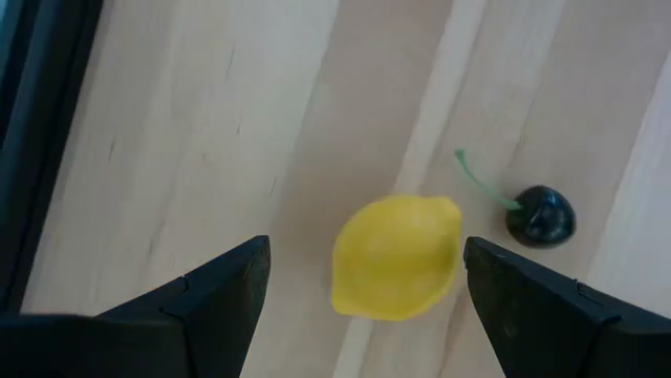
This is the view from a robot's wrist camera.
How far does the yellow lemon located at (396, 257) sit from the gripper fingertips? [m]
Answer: 0.014
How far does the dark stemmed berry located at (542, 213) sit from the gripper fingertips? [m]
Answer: 0.080
